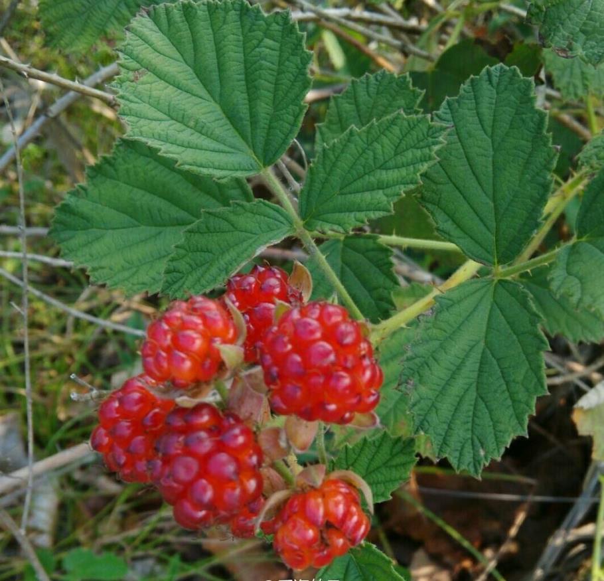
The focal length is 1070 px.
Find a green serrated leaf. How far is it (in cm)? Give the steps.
Pixel: (492, 166)
Opposite edges: (482, 261), (502, 64)
Apparent size = sqrt((502 - 482)^2 + (261 - 64)^2) = 198 px
True size: about 3.1 cm
Depth = focal length * true size / apparent size = 1070 * 3.1 / 198 = 16.8 cm
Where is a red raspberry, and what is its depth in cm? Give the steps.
Pixel: (207, 465)
Opposite edges: (198, 404), (216, 522)
Apparent size = sqrt((216 - 198)^2 + (522 - 404)^2) = 119 px
True size: about 1.5 cm
Depth = focal length * true size / apparent size = 1070 * 1.5 / 119 = 13.5 cm
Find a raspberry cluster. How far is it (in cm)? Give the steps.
Pixel: (221, 438)
Opposite edges: (239, 536), (253, 268)
Apparent size = sqrt((253 - 239)^2 + (536 - 268)^2) = 268 px
True size: about 3.4 cm
Depth = focal length * true size / apparent size = 1070 * 3.4 / 268 = 13.6 cm
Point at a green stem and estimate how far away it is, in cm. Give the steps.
Pixel: (310, 242)
Opposite edges: (264, 170), (358, 317)
Apparent size = sqrt((358 - 264)^2 + (317 - 170)^2) = 174 px
True size: about 2.7 cm
Depth = focal length * true size / apparent size = 1070 * 2.7 / 174 = 16.6 cm
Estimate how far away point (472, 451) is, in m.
0.164
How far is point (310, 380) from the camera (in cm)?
13.3
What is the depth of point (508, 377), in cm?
16.4
